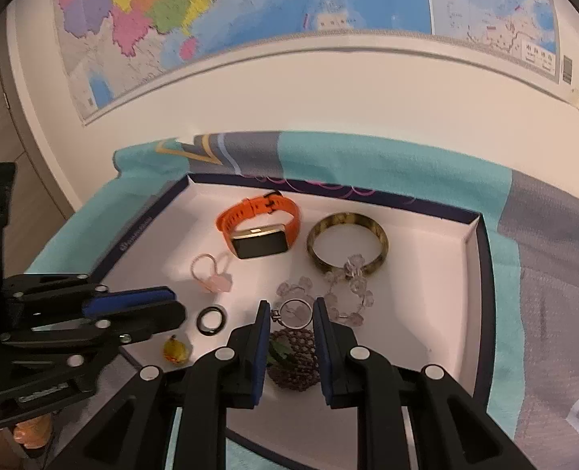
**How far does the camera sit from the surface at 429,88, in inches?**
It's roughly 6.7 in from the lens.

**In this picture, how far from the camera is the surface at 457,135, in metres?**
About 0.184 m.

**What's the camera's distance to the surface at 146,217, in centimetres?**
I'd say 22.7 cm.

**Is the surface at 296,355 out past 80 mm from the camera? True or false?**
True.

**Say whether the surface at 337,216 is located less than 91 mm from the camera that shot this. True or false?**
False.

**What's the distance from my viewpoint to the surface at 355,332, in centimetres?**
13.8 cm from the camera.

